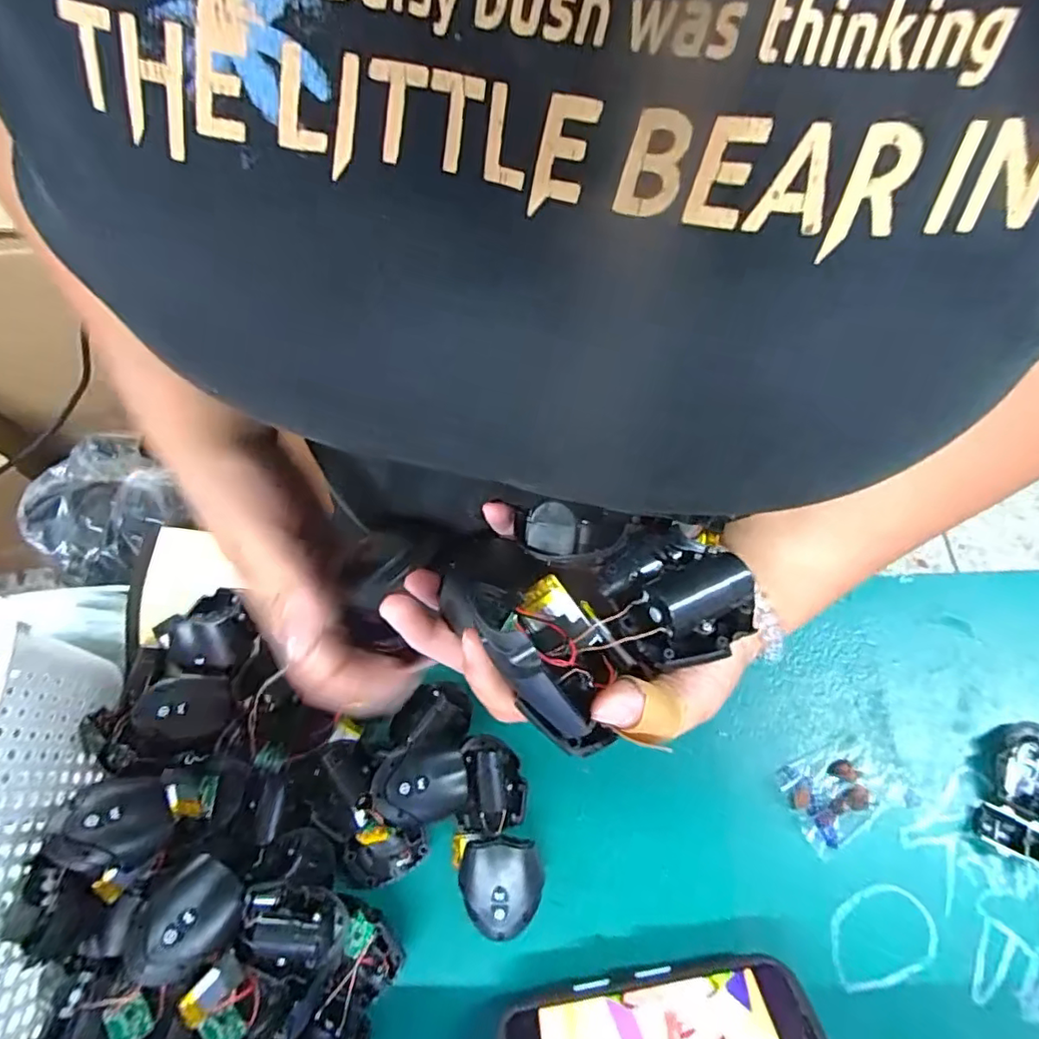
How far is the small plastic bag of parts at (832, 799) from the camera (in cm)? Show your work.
Endpoints: (794, 816), (880, 769)
True span ≈ 6.6 cm
Span in the image = √((880 - 794)² + (816 - 769)²) = 98 px
Focal length ≈ 580 px
Depth = focal length · true span / span in the image = 580 · 6.6 / 98 = 39.1 cm
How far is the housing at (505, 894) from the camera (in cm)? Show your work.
Endpoints: (499, 835), (499, 941)
True span ≈ 6.8 cm
Span in the image = 941 - 835 = 106 px
Depth = focal length · true span / span in the image = 580 · 6.8 / 106 = 37.2 cm
